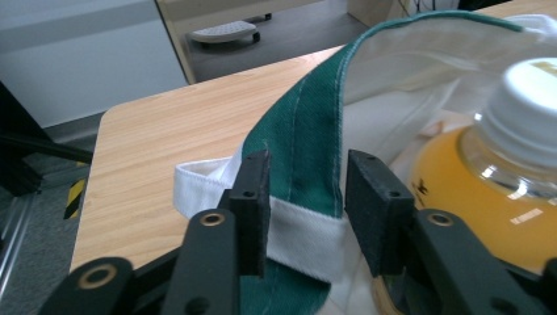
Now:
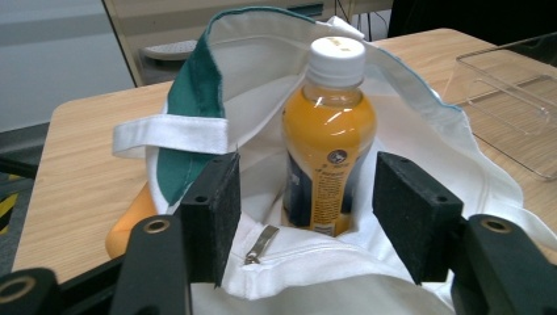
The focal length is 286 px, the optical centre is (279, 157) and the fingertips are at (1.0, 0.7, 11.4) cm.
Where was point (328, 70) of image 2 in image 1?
[535, 133]
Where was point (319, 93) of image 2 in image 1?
[494, 161]
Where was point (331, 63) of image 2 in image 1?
[548, 123]
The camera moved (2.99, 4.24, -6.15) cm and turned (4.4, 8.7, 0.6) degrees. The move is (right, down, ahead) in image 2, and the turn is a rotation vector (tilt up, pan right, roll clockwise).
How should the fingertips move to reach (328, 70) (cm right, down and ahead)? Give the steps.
In image 1: (535, 133)
Lens distortion: small
Without the rotation = (535, 133) rotated by (-4.4, -8.7, -0.6) degrees = (465, 154)
Shift in x = 465 − 328 = 137 px
Pixels from centre = 465 − 279 = 186 px
Depth = (focal length × move right − pixels from centre × move ahead) / shift = (286 × 2.99 − 186 × (-6.15)) / 137 = (855.14 − (-1143.9)) / 137 = 1999.04 / 137 = 14.6 cm
Right of the camera = (x − centre x) × depth / focal length = (328 − 279) × 14.6 / 286 = 2.5 cm
Down from the camera = (y − centre y) × depth / focal length = (70 − 157) × 14.6 / 286 = -4.4 cm
From the fingertips = (right, down, depth) − fingertips = (2.5, -4.4, 14.6) − (1.0, 0.7, 11.4) = (1.5, -5.1, 3.2) cm
Between the fingers? no
